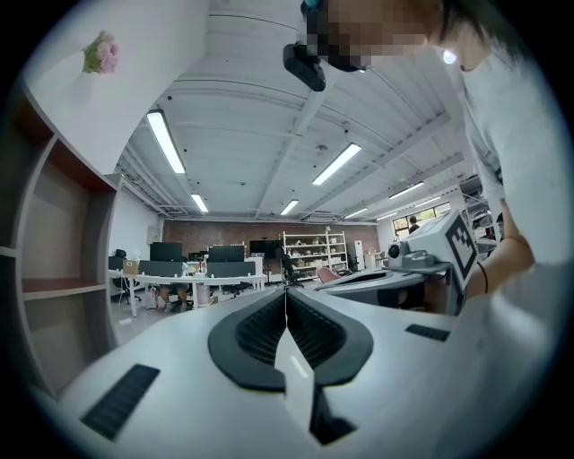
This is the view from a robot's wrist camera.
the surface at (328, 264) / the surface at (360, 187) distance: 2.98 m
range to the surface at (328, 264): 4.97 m
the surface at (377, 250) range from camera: 5.27 m
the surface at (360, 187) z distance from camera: 3.63 m
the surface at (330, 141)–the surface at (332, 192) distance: 2.05 m
